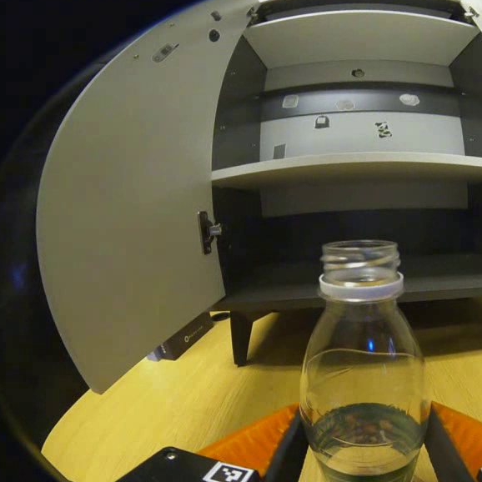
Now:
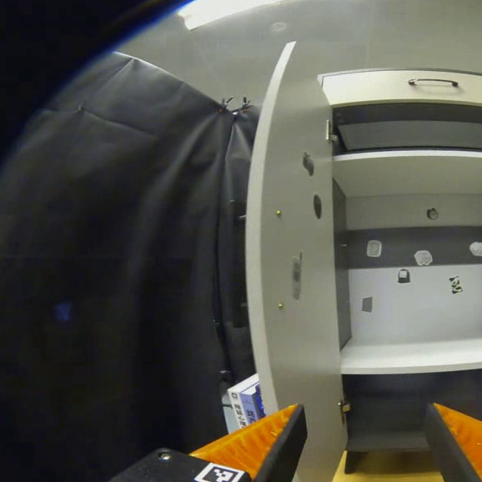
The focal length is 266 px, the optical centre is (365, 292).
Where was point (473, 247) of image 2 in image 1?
[403, 97]
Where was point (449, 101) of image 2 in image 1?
out of view
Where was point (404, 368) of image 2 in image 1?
[291, 165]
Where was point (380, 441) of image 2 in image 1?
[270, 292]
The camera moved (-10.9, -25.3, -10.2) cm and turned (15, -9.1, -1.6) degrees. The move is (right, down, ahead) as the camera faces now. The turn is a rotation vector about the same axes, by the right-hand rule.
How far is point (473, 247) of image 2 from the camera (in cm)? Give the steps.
Same point in image 1: (403, 97)
Lens distortion: too large to triangulate
Depth by eye ~ 69.9 cm
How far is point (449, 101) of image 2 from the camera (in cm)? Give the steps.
Same point in image 1: out of view, so can't triangulate
Depth by eye ~ 42.1 cm
